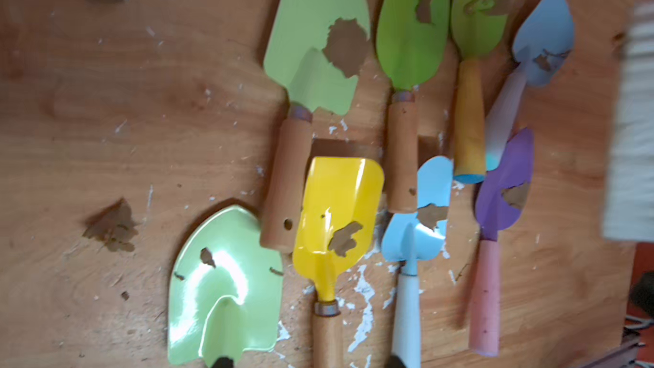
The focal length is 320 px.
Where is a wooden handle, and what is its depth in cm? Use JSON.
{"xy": [401, 111], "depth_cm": 24.6}
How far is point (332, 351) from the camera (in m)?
0.234
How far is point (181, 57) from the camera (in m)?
0.189
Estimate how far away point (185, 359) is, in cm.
20.6
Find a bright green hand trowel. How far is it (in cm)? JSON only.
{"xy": [227, 276], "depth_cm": 21.4}
